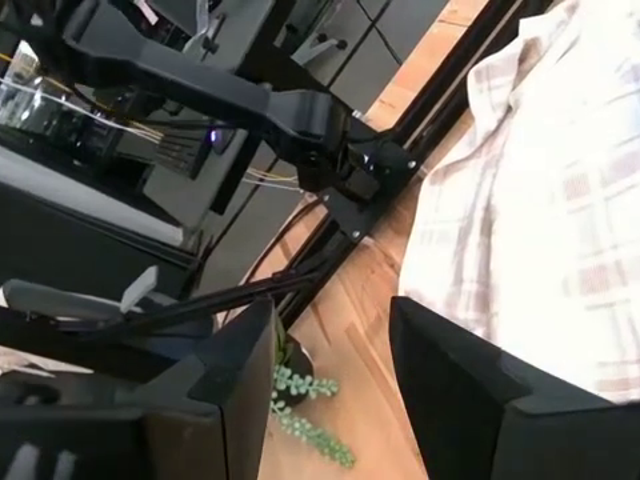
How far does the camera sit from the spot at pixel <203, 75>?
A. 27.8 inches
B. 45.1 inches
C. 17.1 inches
C
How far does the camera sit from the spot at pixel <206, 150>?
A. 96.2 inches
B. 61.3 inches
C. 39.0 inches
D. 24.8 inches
C
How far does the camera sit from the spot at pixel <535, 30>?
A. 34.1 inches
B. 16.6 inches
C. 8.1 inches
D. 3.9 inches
B
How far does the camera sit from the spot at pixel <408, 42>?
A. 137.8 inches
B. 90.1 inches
B
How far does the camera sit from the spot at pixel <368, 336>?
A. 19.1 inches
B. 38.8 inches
A
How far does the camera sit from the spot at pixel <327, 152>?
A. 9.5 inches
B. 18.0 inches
B
